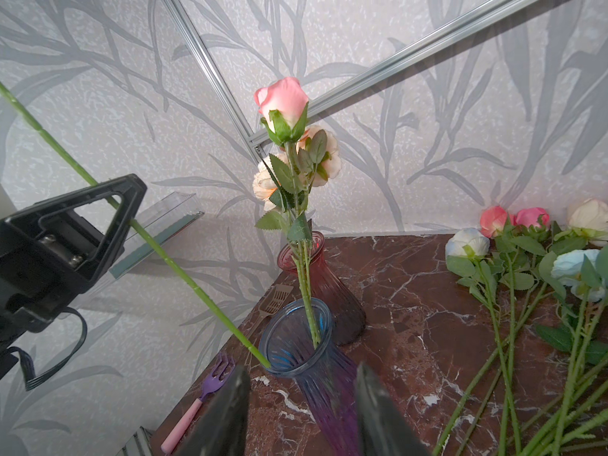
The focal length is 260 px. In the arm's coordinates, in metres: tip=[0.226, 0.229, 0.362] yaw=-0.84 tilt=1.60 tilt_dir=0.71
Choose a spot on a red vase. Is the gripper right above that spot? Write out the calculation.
Red vase: at (329, 288)
Going straight down, the gripper lands: below the image
Error right in the image ≈ -0.050 m
Error up in the image ≈ 0.337 m
Image right, in the arm's axes = (cos(yaw), sin(yaw)) = (cos(-0.84), sin(-0.84)) = (0.667, -0.745)
Image up, in the arm's axes = (-sin(yaw), cos(yaw)) = (0.745, 0.667)
Move = error right × image right + error up × image up = -0.050 × (0.667, -0.745) + 0.337 × (0.745, 0.667) = (0.218, 0.262) m
New position = tip + move = (0.226, 0.229) + (0.218, 0.262) = (0.444, 0.491) m
Length of the move = √(0.218² + 0.262²) = 0.341 m
Lined up (within 0.02 m)? 0.341 ≥ 0.02, so no
